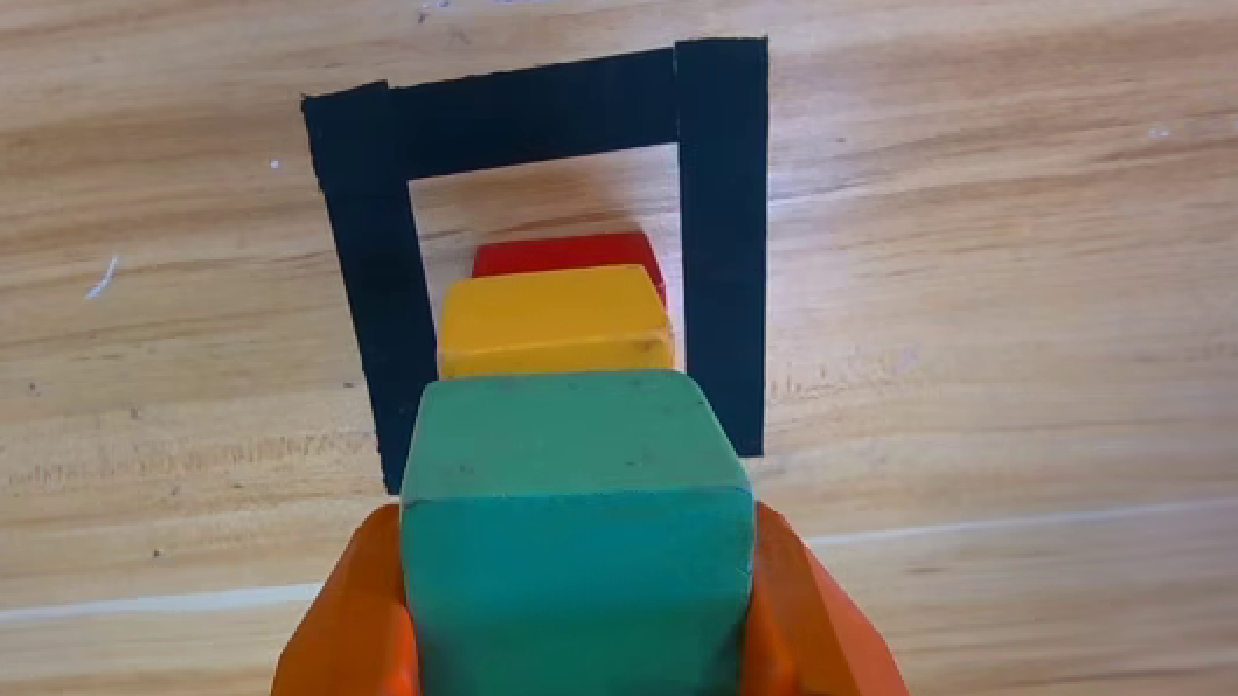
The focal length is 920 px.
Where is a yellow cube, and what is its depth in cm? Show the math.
Location: (571, 321)
Edge pixels: (440, 325), (666, 315)
Apparent span = sqrt((666 - 440)^2 + (325 - 315)^2) = 226 px
True span: about 4.0 cm
Distance = focal length * true span / apparent span = 920 * 4.0 / 226 = 16.3 cm
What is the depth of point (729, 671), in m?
0.119
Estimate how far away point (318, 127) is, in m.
0.207
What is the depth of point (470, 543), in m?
0.112
